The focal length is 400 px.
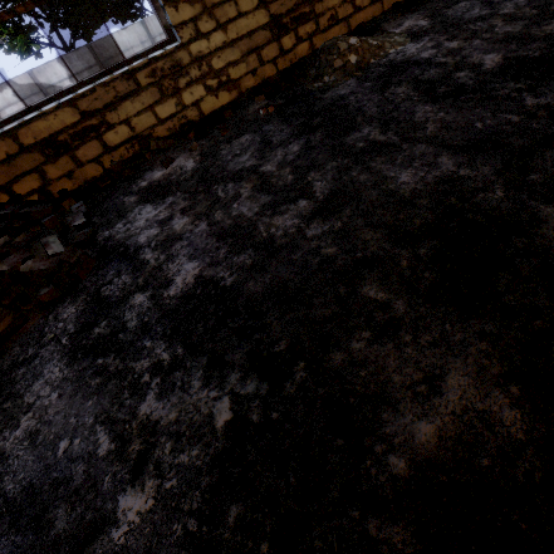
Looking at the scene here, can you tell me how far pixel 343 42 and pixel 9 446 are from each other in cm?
609

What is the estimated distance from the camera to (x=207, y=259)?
3.87 metres

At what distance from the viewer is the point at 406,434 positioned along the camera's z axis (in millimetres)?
2283

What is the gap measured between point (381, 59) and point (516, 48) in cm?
184

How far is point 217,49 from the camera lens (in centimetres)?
578

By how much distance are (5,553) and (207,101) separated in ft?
18.2

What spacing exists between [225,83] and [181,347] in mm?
4552

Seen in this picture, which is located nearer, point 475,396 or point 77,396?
point 475,396

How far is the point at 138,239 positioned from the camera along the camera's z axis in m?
4.49

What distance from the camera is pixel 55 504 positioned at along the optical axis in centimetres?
280

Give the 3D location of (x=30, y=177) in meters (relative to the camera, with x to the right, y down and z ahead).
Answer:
(-3.20, -1.34, 5.49)

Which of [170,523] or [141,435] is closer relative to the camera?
[170,523]

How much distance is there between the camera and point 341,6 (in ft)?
21.0

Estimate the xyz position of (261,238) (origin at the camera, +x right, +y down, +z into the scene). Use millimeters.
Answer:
(-127, -384, 3806)

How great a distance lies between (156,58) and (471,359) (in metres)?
5.47

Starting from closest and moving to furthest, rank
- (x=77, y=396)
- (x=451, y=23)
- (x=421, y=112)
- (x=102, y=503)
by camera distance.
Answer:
1. (x=102, y=503)
2. (x=77, y=396)
3. (x=421, y=112)
4. (x=451, y=23)

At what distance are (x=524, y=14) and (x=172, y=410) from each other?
6661 mm

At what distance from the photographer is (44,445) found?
3.13 meters

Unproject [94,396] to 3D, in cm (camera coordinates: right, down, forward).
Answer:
(-134, 86, 326)

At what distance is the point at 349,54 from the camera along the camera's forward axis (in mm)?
5605

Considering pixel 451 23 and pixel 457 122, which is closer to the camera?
pixel 457 122

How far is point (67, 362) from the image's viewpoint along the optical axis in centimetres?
361

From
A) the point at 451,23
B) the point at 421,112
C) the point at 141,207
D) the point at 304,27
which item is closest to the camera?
the point at 421,112
